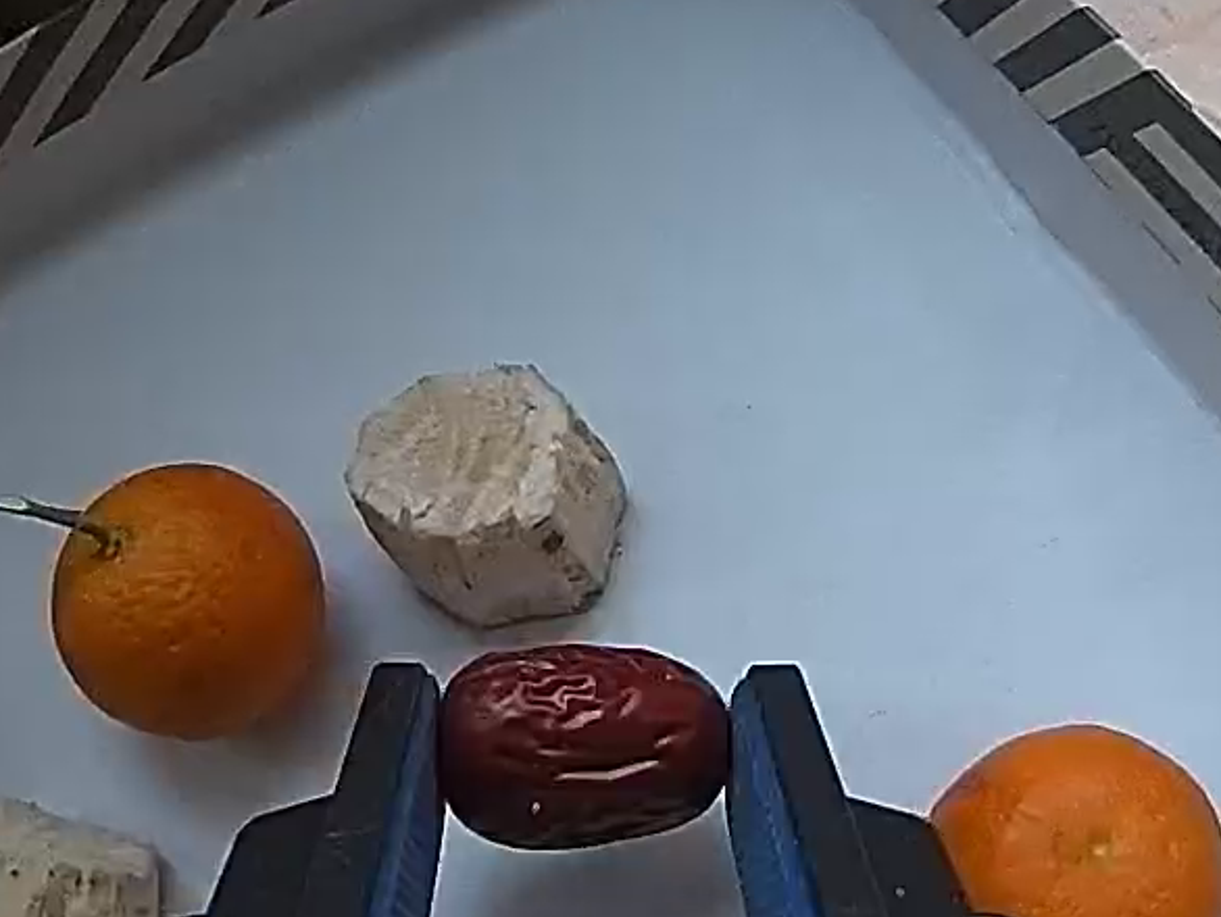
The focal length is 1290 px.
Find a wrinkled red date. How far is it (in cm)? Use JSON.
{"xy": [567, 740], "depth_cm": 11.2}
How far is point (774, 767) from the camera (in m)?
0.103
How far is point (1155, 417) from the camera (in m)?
0.148
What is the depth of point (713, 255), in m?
0.173
